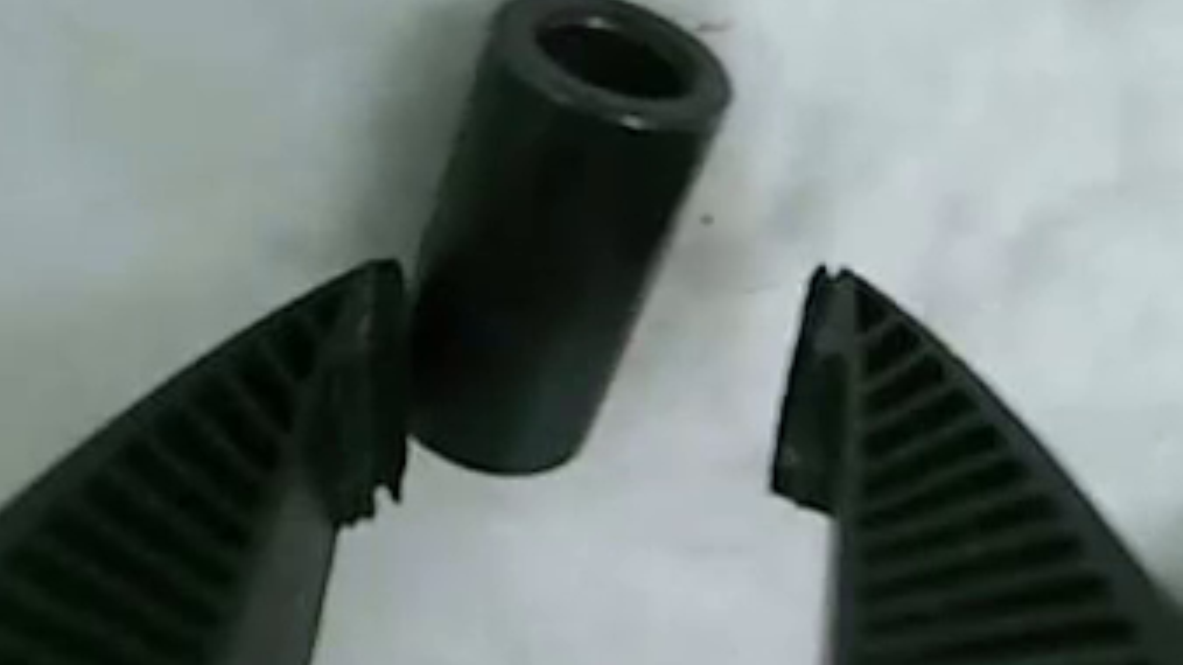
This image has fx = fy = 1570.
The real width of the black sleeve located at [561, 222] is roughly 19 millimeters.
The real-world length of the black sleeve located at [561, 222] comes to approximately 42 millimeters.
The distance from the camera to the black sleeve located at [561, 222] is 124 millimeters.
